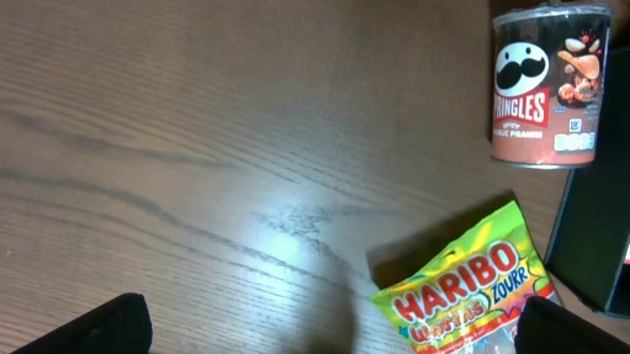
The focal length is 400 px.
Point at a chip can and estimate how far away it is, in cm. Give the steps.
Pixel: (550, 37)
Edge pixels: (550, 167), (552, 2)
Size in the image = sqrt((552 - 550)**2 + (167 - 2)**2) = 165 px
Real size ~ 10.3 cm
Distance from the camera = focal length * real size / size in the image = 400 * 10.3 / 165 = 25.0 cm
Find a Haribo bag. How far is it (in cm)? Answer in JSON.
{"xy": [454, 307], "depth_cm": 32.5}
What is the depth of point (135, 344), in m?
0.090
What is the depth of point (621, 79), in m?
0.282
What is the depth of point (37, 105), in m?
0.341
